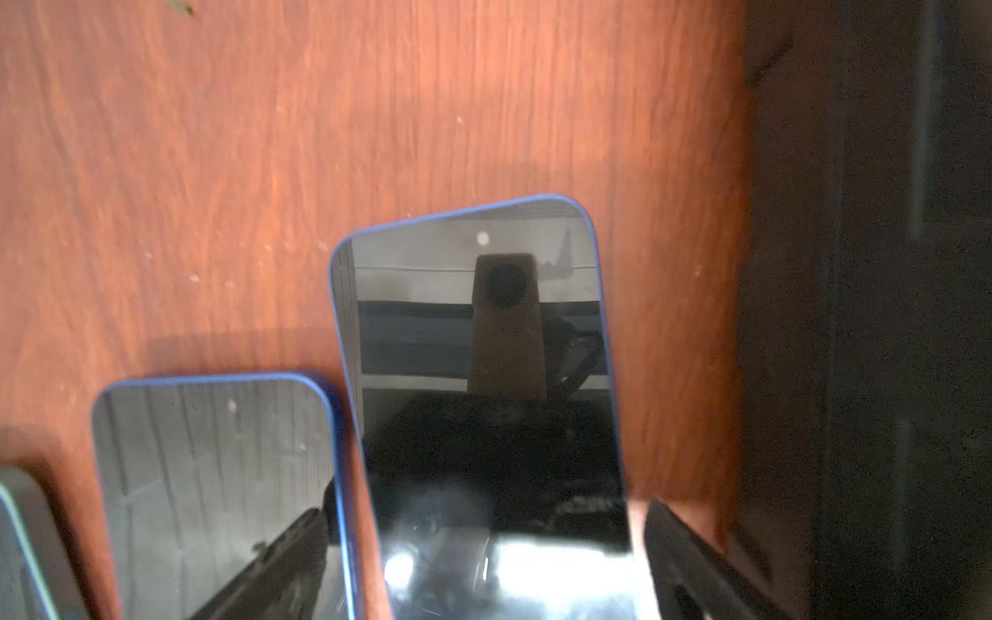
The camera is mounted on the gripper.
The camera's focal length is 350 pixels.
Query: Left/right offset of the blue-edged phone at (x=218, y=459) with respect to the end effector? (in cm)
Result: Left 8.6 cm.
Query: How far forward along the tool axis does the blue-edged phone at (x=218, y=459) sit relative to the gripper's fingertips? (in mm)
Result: 17 mm.
